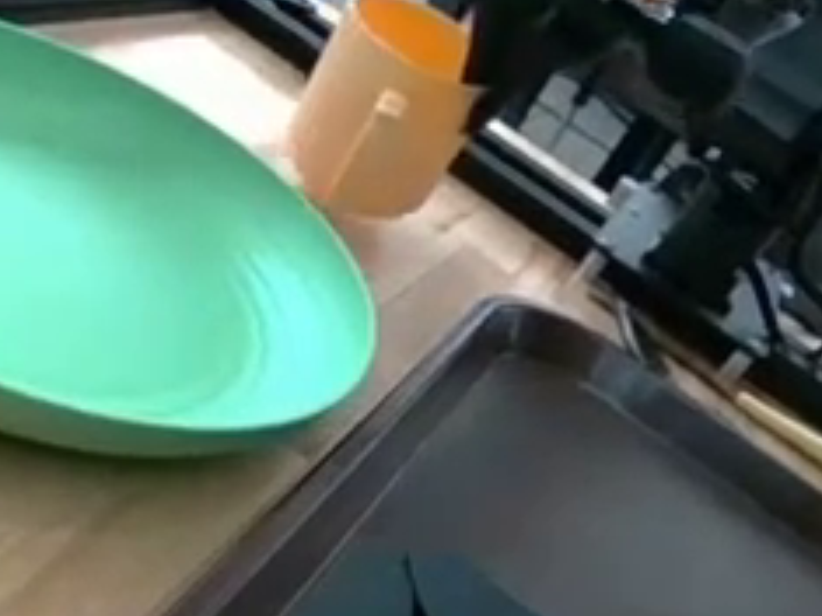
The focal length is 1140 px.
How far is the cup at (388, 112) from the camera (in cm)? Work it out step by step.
True span ≈ 8.0 cm
Edge pixels: (311, 74), (458, 148)
Span in the image = sqrt((458 - 311)^2 + (148 - 74)^2) = 165 px
Depth = focal length * true span / span in the image = 1140 * 8.0 / 165 = 55.3 cm
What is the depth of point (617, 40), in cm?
50.6
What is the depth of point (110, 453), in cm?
33.5
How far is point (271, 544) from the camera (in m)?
0.338
